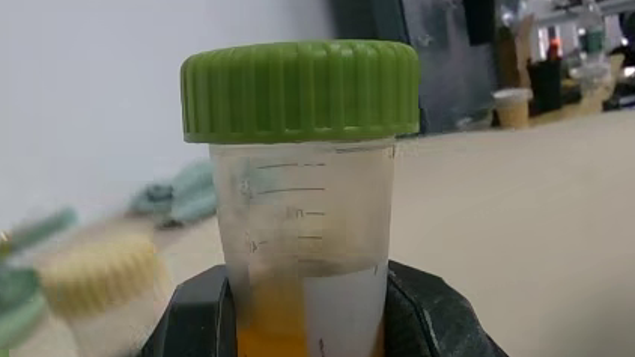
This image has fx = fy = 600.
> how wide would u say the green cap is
0.012 meters
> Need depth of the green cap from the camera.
0.069 meters
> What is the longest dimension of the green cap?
0.031 meters
